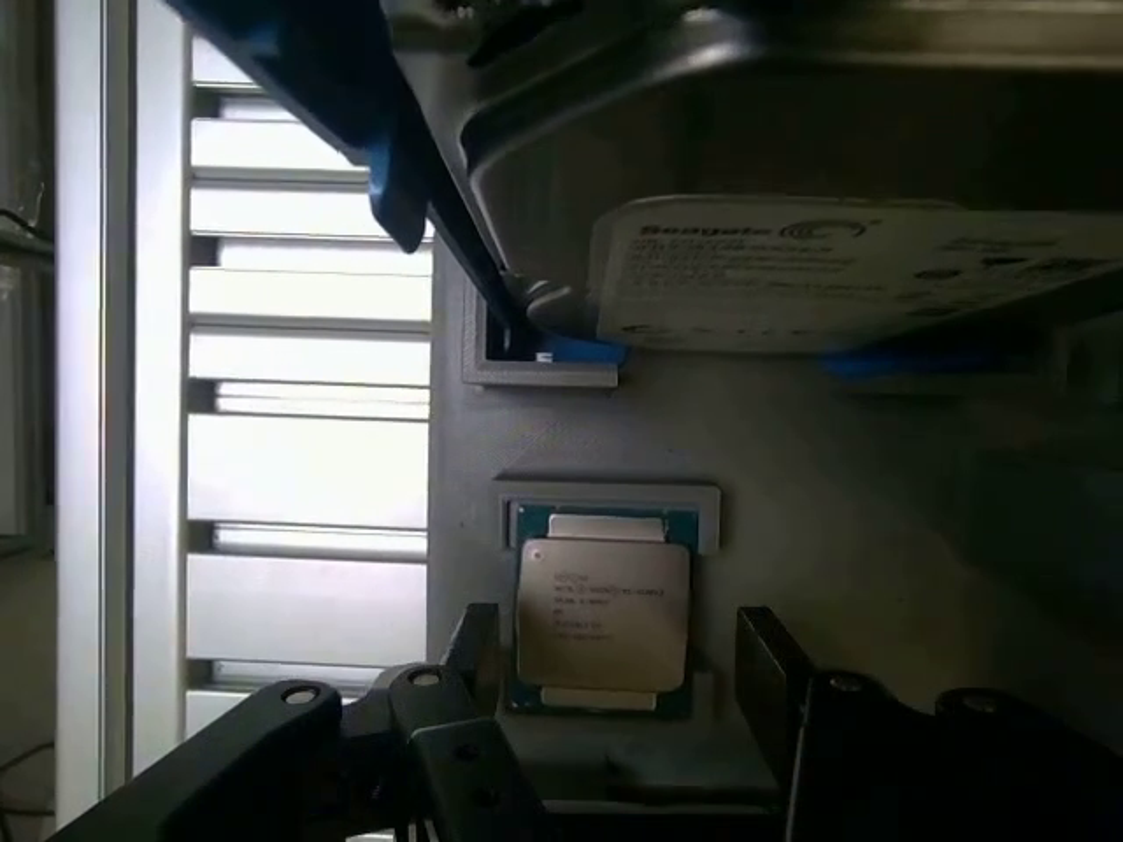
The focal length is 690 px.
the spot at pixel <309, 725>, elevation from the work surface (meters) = 0.099
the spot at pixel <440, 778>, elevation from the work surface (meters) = 0.111
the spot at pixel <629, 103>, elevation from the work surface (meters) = 0.141
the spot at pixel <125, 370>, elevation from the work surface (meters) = 0.000
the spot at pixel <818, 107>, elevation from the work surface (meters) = 0.140
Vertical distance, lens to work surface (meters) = 0.184
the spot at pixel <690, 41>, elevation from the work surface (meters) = 0.145
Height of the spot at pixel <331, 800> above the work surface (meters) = 0.096
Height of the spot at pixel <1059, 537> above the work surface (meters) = 0.031
